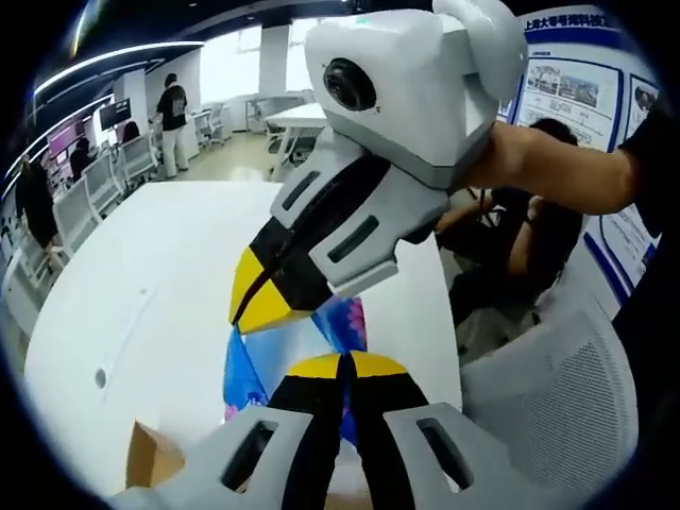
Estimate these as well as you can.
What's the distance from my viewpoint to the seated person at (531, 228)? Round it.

About 55 centimetres.

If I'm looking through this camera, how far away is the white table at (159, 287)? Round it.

About 33 centimetres.

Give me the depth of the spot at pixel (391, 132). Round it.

About 7 centimetres.

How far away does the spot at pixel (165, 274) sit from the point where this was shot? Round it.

About 35 centimetres.

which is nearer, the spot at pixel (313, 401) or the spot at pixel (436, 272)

The spot at pixel (313, 401).

